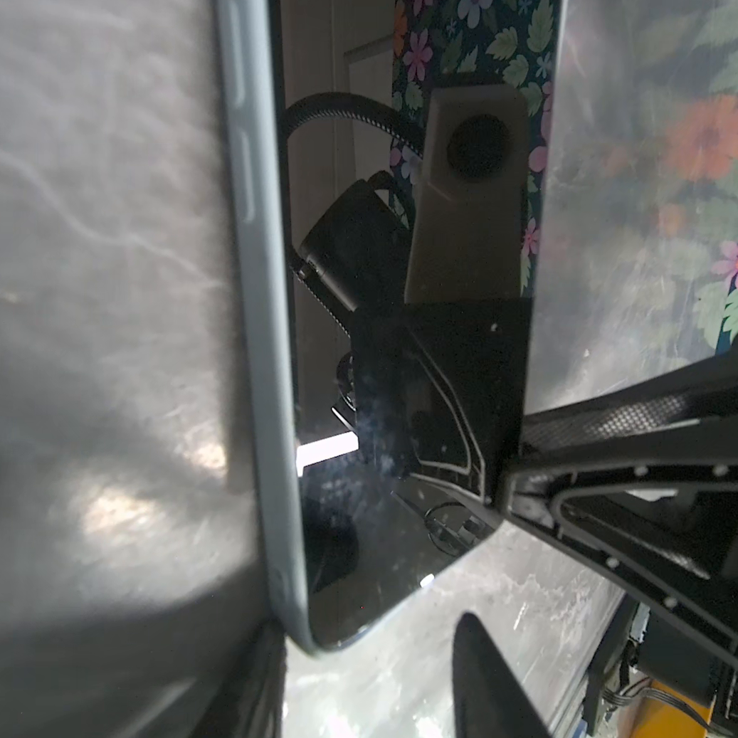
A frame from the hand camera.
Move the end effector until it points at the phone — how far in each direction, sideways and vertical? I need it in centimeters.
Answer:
right: 0.4, then up: 5.5
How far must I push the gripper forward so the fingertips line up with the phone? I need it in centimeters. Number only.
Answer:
2.6
